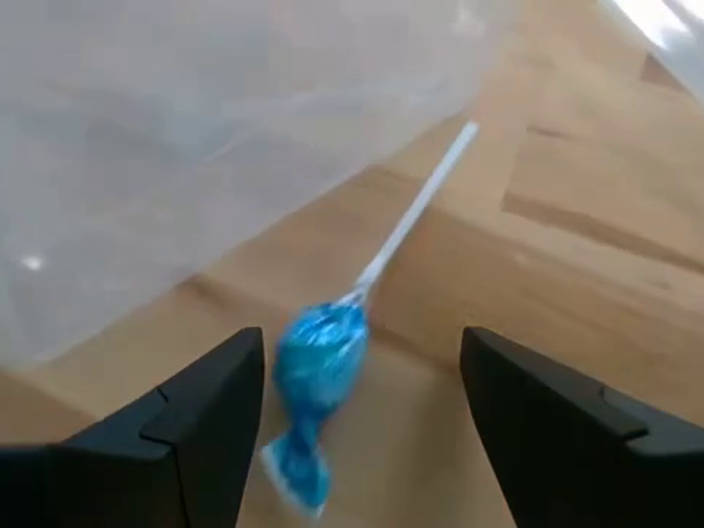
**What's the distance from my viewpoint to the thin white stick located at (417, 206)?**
Maybe 12.7 cm.

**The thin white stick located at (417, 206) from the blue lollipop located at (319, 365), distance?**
They're about 5.0 cm apart.

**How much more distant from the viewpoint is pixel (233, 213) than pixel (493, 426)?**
My estimate is 3.8 cm.

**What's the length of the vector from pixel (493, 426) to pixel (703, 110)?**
Around 10.1 cm.

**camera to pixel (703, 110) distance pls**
Its depth is about 12.6 cm.

